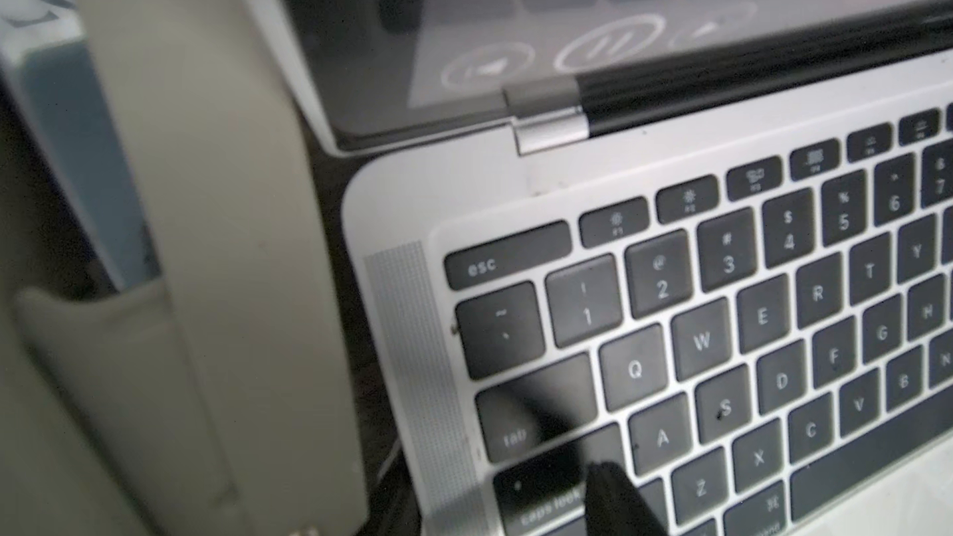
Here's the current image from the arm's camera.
Am I to the right of the laptop located at (x=724, y=99), meaning I should slide left?
(a) Yes (b) No
(b)
how far do I still have to push forward to be even with the laptop located at (x=724, y=99)
(a) 2.6 cm (b) 3.8 cm (c) 5.5 cm
(b)
How far left or right should I steer the arm to line up with the keyboard located at (x=852, y=288)?
(a) left: 9.3 cm (b) right: 9.3 cm
(b)
